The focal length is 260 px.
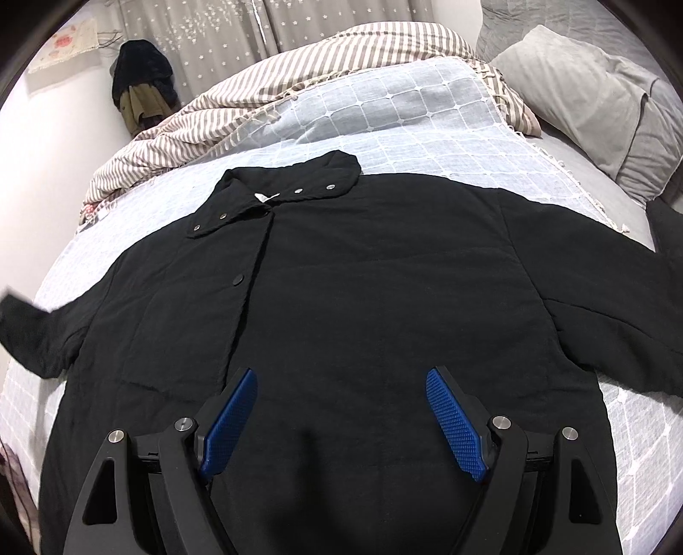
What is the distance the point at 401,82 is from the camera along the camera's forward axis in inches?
17.01

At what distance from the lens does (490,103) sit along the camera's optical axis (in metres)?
0.393

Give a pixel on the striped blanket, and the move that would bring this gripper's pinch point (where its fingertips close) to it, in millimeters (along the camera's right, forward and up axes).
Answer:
(265, 98), offset (-193, 362, 531)

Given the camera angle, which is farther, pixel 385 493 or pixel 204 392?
pixel 204 392

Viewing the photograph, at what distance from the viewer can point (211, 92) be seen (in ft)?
1.692

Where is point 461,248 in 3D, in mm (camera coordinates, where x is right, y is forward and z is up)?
(106, 215, 45)

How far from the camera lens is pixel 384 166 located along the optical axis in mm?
367

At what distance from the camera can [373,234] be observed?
25.1 centimetres

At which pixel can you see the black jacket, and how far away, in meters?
[363,299], 0.206 meters

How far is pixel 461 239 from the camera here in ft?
0.728

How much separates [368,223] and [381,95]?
42.0 cm

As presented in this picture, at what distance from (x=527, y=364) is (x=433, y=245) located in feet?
0.437

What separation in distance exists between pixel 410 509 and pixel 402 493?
12mm

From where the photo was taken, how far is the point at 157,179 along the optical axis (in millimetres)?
642

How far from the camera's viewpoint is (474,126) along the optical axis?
0.427m

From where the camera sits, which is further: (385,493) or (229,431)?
(385,493)

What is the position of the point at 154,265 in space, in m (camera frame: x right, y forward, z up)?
(-0.264, 0.298, 0.046)

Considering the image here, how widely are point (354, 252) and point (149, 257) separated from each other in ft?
1.021
